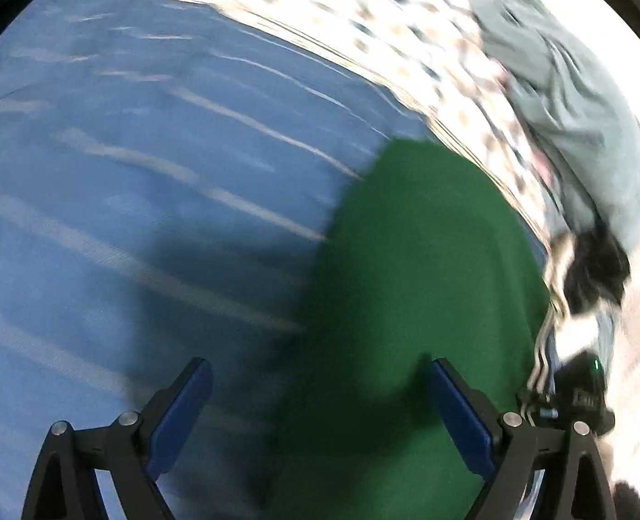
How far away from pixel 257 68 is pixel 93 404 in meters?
0.28

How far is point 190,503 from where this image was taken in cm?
11.0

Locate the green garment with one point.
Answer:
(416, 299)

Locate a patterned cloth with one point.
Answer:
[407,39]

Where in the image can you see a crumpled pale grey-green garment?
(567, 107)

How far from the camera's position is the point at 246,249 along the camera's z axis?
0.17m

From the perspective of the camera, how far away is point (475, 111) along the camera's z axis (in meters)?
0.41

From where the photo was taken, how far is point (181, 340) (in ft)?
0.46

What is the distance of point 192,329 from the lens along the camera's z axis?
14.5cm

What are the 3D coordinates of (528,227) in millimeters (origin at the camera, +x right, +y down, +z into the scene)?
(439, -77, 467)

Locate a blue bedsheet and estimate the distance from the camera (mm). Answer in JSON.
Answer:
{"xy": [124, 189], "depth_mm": 136}

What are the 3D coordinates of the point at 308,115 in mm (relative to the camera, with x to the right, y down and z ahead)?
(-10, -128, 222)

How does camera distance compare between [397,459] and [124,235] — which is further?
[124,235]

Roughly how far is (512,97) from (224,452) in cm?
74.8

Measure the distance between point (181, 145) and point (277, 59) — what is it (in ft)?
0.46

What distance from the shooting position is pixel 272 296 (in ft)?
0.58

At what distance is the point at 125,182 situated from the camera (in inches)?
5.39

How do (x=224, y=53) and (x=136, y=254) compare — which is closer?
(x=136, y=254)

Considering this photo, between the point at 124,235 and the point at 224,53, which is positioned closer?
the point at 124,235

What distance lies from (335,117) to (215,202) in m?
0.14

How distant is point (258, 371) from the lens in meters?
0.16
